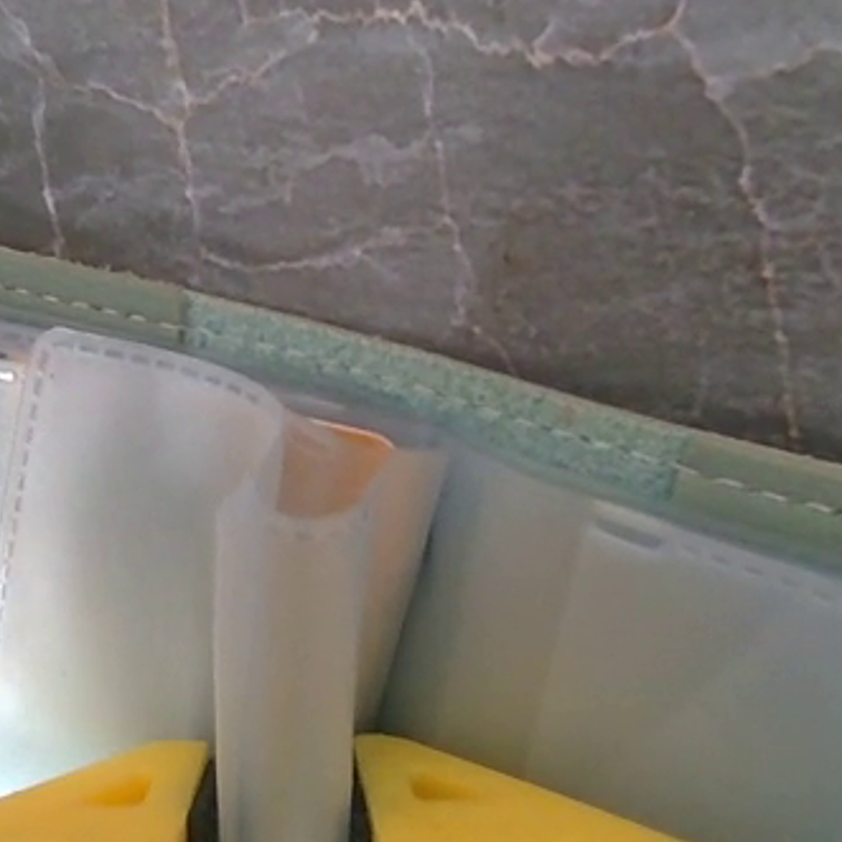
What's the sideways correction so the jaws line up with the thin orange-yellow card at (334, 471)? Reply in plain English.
Just about 0.4 cm right.
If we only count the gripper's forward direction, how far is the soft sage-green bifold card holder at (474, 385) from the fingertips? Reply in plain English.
The soft sage-green bifold card holder at (474, 385) is 0.5 cm ahead.
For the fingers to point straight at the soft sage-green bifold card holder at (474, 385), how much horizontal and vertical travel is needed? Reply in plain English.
Just 1.6 cm right and 3.8 cm up.
